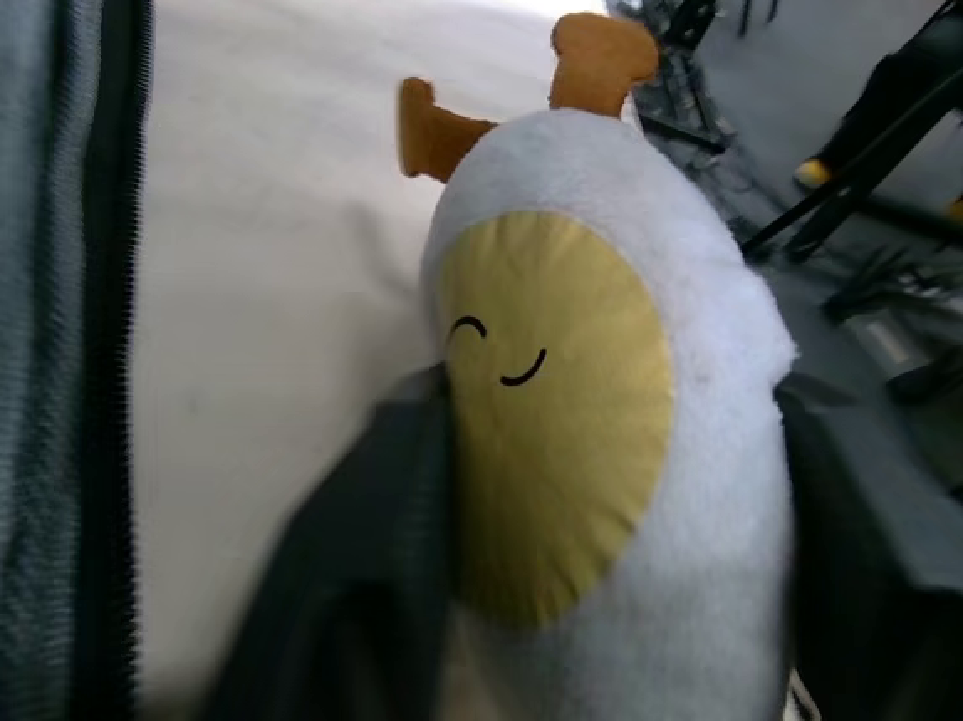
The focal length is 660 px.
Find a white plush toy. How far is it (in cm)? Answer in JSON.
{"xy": [616, 344], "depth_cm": 6.9}
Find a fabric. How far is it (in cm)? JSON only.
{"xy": [676, 638], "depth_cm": 6.2}
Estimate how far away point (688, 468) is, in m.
0.064
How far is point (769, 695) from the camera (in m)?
0.065
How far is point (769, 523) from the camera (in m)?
0.067
